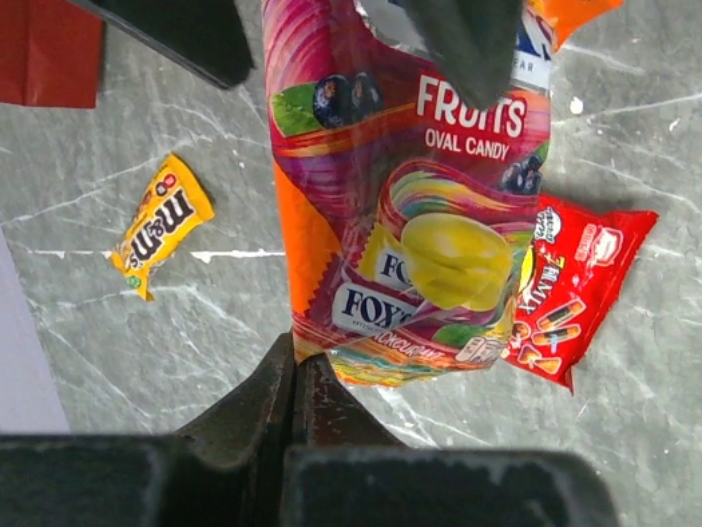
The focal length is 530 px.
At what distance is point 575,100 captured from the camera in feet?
0.938

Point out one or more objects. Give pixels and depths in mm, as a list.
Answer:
- small yellow pack (162, 224): 410 mm
- candy pack (412, 186): 136 mm
- red packet (572, 286): 289 mm

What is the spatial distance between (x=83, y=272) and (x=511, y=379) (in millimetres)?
415

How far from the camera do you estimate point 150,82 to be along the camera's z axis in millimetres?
402

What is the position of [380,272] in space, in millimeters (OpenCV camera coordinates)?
(7, 2, 128)

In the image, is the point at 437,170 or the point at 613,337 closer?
the point at 437,170

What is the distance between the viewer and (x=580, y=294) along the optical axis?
0.950ft

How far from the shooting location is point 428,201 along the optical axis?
0.139 metres

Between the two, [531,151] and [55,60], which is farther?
[55,60]

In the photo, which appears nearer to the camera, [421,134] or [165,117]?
[421,134]

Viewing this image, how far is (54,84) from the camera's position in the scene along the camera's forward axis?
37.3cm

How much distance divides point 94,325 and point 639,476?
50.1 cm

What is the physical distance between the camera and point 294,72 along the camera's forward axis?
0.387 feet

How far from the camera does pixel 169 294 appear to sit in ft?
1.538

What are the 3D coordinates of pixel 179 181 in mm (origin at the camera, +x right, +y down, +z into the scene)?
(-135, -64, 407)

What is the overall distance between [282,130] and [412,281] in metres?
0.050

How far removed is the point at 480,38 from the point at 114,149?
1.368 feet

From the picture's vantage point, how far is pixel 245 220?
40.5cm
